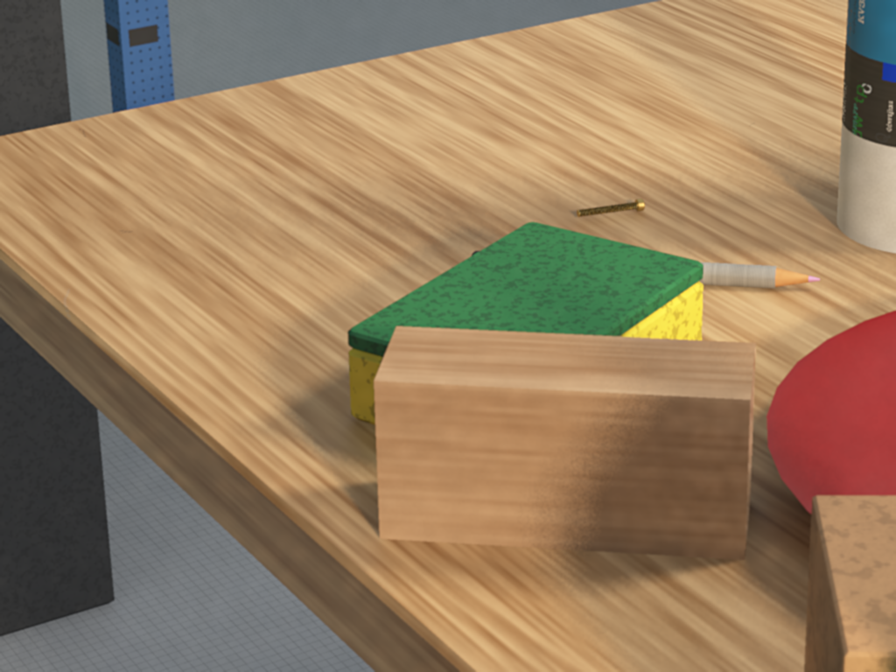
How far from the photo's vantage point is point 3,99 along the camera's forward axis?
175.4 cm

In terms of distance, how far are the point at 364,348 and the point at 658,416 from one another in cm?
11.9

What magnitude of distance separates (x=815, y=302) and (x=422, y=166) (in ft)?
0.64

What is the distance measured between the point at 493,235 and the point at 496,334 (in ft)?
0.66

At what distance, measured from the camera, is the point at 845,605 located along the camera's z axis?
20.82 inches

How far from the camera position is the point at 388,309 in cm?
77.1

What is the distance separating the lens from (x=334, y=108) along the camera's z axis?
1.03 metres

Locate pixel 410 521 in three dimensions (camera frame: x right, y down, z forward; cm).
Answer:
(-1.1, 5.3, 69.8)

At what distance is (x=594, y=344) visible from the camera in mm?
700

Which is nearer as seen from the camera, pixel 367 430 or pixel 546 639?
pixel 546 639

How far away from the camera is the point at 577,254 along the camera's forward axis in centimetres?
80.8

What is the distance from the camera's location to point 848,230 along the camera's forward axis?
0.90 meters

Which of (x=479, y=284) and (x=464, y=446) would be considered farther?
(x=479, y=284)

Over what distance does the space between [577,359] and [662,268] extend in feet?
0.37

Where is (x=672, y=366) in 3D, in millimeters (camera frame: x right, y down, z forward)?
(63, 8, 686)

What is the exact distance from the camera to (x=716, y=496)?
68.0 cm

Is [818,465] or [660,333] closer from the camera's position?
[818,465]
